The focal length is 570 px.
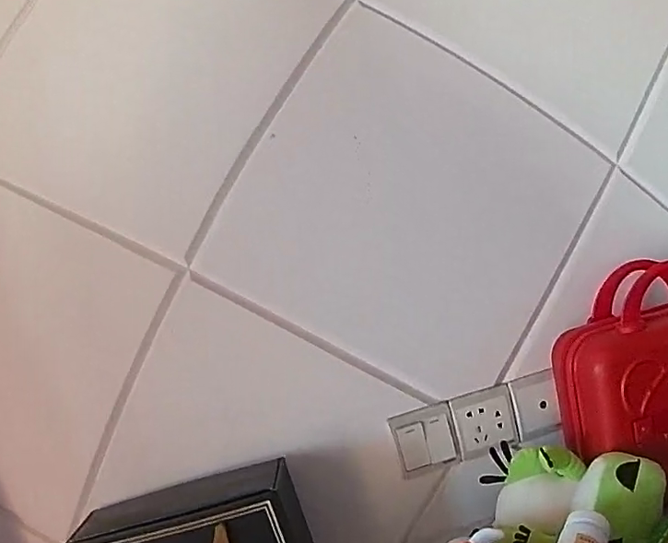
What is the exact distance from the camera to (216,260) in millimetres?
697

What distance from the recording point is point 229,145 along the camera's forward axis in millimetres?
701

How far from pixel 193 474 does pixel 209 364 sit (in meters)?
0.147

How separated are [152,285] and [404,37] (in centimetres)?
45.9

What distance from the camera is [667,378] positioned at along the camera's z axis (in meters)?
0.559

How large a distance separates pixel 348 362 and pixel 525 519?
289 mm

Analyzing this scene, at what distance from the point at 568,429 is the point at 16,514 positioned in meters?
0.770

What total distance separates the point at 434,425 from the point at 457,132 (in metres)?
0.386

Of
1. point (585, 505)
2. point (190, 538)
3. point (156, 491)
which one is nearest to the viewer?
point (585, 505)

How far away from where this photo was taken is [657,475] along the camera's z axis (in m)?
0.486

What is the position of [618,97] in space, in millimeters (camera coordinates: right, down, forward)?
(404, -283, 740)

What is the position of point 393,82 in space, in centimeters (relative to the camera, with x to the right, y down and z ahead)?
(7.3, -25.3, 71.7)

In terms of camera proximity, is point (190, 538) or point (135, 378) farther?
point (135, 378)

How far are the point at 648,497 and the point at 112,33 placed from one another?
0.859 m

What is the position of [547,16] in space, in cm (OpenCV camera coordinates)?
(29.5, -39.6, 73.6)

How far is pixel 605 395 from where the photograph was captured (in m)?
0.567

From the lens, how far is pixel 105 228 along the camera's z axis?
0.687m

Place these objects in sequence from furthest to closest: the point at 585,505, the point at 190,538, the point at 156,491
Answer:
1. the point at 156,491
2. the point at 190,538
3. the point at 585,505

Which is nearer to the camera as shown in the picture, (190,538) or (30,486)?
(190,538)

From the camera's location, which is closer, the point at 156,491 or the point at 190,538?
the point at 190,538

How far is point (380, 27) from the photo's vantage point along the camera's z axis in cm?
71.8

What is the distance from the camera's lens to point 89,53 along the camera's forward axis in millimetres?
691

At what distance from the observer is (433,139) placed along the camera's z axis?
2.357ft
